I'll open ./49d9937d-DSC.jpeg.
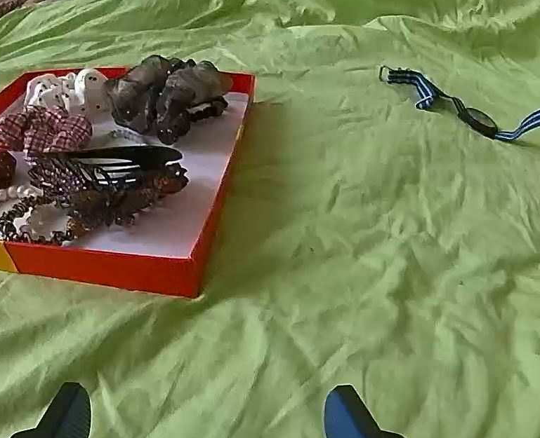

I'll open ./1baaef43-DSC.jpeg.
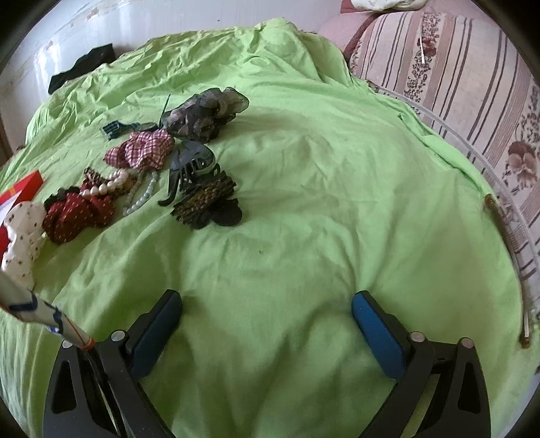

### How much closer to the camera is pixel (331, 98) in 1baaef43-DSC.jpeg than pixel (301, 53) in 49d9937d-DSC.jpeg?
23.8 cm

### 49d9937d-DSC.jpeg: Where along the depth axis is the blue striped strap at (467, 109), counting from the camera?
43.5 cm

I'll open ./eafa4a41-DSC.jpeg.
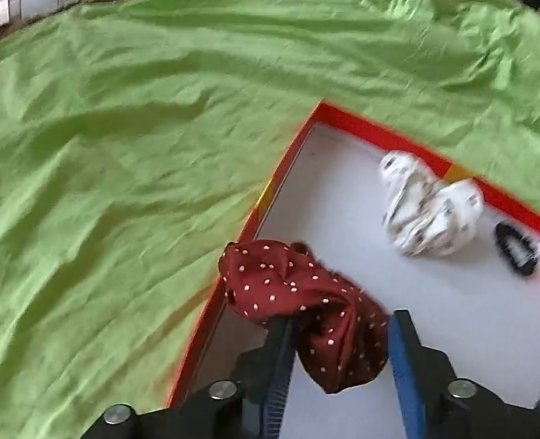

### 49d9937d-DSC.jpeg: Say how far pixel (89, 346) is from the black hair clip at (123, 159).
12.4 cm

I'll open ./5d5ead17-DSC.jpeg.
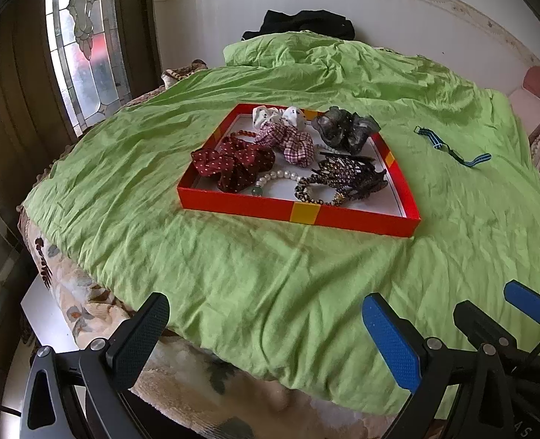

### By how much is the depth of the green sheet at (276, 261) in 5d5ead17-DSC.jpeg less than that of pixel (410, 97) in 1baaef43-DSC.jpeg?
6.3 cm

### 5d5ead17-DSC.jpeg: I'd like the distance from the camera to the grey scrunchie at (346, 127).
31.5 cm

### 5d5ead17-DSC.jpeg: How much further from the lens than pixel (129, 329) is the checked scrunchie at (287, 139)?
21.2 cm

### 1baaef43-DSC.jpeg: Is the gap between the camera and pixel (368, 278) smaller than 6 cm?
no

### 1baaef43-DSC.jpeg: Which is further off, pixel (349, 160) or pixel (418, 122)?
pixel (418, 122)

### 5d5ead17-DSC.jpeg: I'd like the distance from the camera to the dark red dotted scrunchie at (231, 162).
24.4 cm

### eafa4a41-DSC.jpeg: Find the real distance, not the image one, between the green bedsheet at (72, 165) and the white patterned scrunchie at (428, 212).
23.3 cm

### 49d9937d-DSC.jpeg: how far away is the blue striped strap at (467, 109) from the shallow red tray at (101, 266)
40.6 cm

